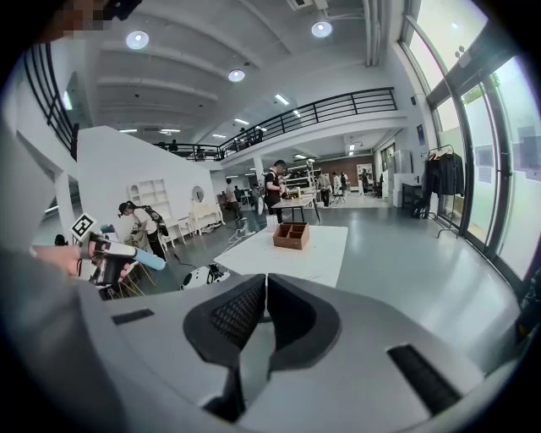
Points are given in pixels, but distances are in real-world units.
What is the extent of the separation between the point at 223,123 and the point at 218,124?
1.068 ft

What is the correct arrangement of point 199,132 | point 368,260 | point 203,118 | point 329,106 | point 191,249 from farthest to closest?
point 199,132 > point 203,118 > point 329,106 > point 191,249 > point 368,260

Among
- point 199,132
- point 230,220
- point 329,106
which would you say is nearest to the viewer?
point 329,106

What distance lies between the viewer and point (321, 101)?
10.601 ft

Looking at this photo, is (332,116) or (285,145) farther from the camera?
(285,145)

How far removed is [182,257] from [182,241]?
1.14m

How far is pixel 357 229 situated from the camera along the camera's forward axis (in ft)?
8.07

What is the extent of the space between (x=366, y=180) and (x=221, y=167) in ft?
24.00

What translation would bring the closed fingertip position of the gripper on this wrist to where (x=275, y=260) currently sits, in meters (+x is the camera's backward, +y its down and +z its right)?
(-0.562, 0.205, 0.043)

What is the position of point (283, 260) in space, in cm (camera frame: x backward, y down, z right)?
(-65.2, 25.3, 7.5)

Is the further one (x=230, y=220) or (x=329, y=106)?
(x=230, y=220)

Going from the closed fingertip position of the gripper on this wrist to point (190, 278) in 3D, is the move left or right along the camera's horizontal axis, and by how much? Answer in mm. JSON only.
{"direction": "left", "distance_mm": 982}

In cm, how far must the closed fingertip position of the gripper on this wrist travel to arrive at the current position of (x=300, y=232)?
68.0

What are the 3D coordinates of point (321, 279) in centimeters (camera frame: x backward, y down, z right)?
(-46.8, 27.1, 21.4)

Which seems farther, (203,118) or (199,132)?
(199,132)

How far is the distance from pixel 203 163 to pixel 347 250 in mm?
6411

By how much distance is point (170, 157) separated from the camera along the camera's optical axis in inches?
122.57

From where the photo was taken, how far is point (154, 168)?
271.8 cm

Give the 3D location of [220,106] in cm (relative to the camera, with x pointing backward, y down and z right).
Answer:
(-508.0, -532.5, -246.0)

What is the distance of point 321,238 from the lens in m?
0.81

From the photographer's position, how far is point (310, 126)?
11.646ft

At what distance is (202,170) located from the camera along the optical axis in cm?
420.2

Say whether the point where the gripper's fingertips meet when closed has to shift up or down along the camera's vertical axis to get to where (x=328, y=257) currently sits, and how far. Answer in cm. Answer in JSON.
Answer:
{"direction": "down", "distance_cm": 17.3}

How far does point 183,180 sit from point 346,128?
5254 mm

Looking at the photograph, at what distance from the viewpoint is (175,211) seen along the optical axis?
10.950 feet

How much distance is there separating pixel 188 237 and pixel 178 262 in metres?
1.60

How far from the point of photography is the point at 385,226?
7.384 feet
